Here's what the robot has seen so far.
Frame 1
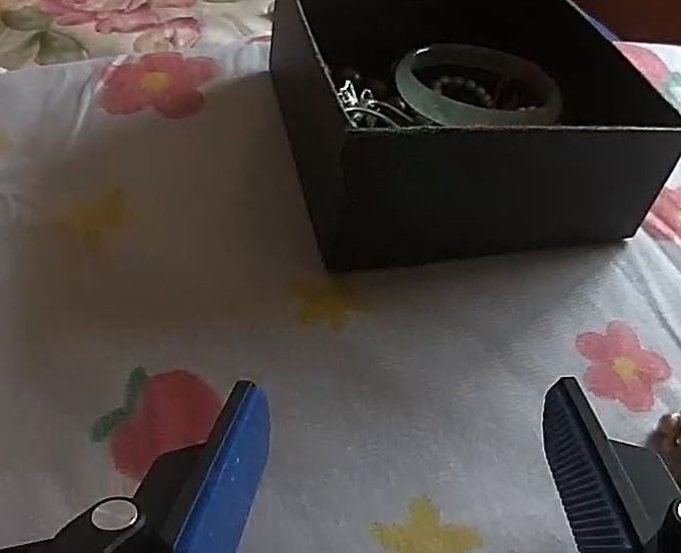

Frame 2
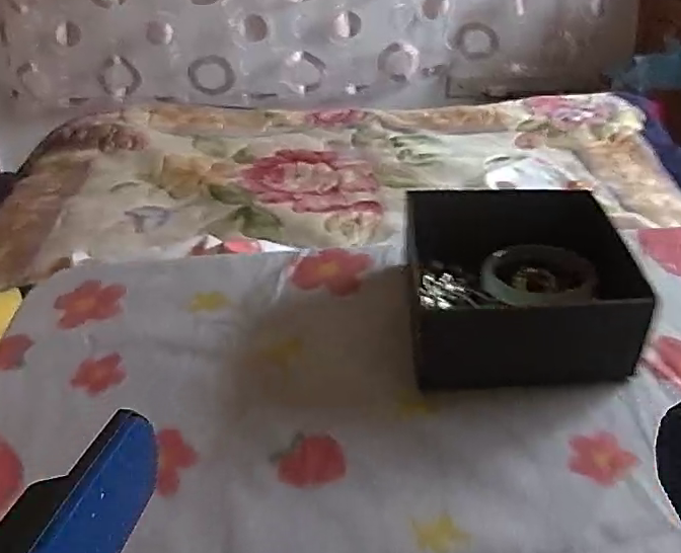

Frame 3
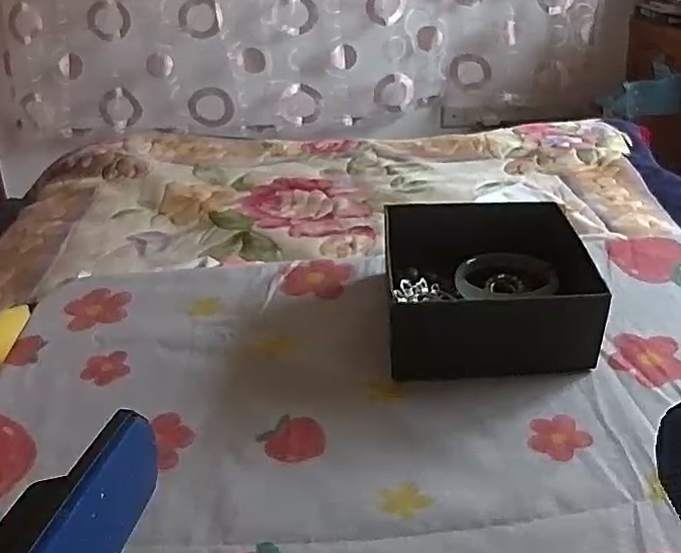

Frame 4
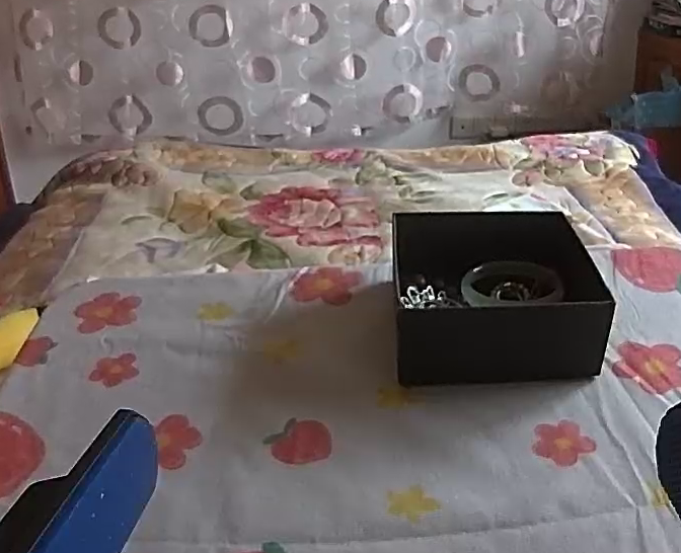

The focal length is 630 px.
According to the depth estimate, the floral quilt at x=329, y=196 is 129.0 cm from the camera.
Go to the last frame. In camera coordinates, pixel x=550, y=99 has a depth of 216.6 cm.
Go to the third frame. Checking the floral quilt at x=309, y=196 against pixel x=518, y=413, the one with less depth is pixel x=518, y=413.
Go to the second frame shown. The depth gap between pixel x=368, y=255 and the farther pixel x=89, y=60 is 152.3 cm.
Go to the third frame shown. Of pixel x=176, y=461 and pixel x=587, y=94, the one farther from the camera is pixel x=587, y=94.
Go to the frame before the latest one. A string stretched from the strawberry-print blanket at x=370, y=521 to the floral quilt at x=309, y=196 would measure 100.2 cm.
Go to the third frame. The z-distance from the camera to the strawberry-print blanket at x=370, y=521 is 28.3 cm.
